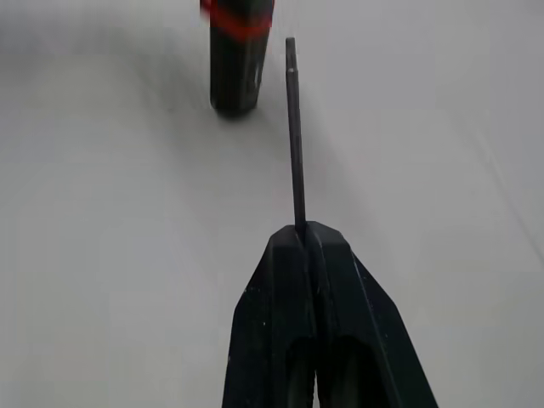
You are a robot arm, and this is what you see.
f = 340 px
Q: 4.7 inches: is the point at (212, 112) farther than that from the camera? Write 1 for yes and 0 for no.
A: 1
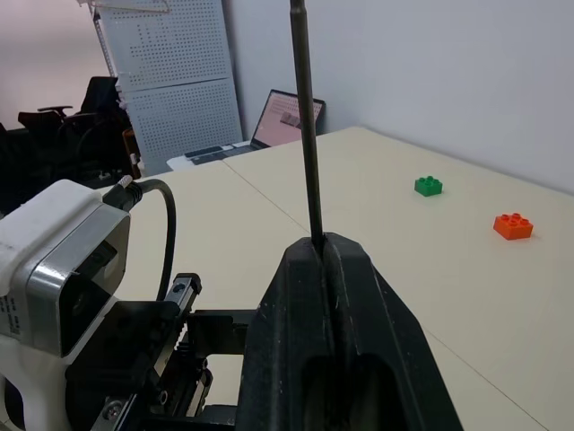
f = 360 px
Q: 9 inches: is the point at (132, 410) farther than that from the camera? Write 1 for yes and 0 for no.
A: 0
